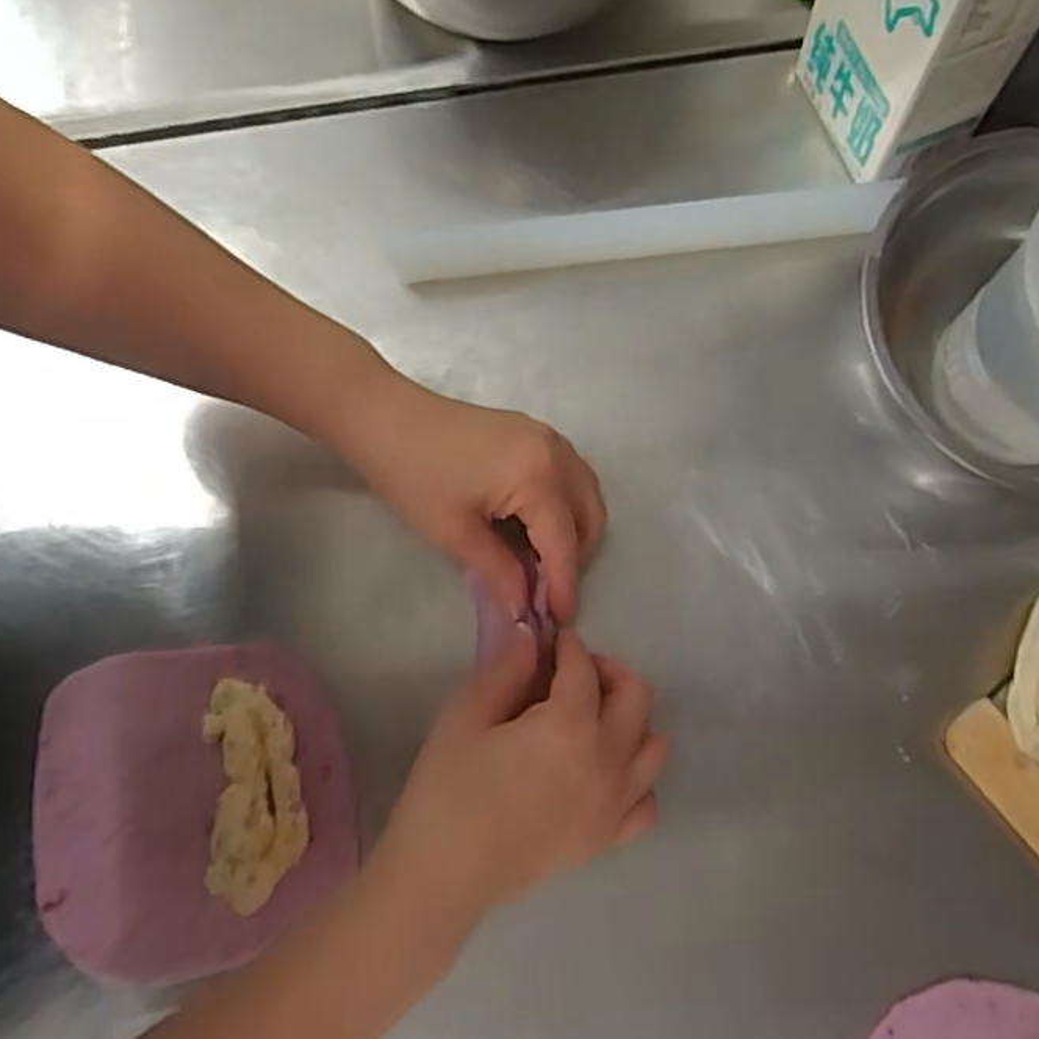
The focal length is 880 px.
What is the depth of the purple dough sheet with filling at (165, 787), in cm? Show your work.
Edges: (178, 649), (178, 984)
Physical size ≈ 15.4 cm
Size in pixels = 984 - 649 = 335 px
Distance = focal length × physical size / size in pixels = 880 × 15.4 / 335 = 40.5 cm
